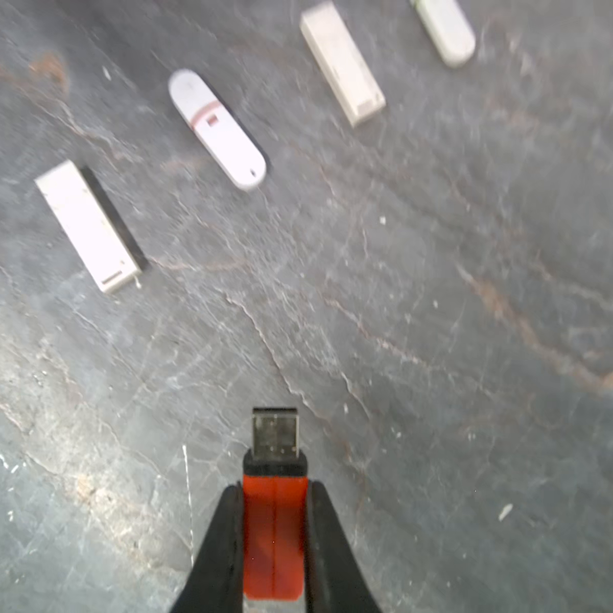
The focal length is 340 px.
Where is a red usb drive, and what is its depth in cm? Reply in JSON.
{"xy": [274, 465], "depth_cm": 8.6}
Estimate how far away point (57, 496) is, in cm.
14.7
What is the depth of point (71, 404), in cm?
15.1
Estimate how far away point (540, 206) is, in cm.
18.2
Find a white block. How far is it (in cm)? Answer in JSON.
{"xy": [100, 248], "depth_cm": 15.1}
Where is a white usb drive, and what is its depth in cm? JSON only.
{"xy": [226, 141], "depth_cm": 16.1}
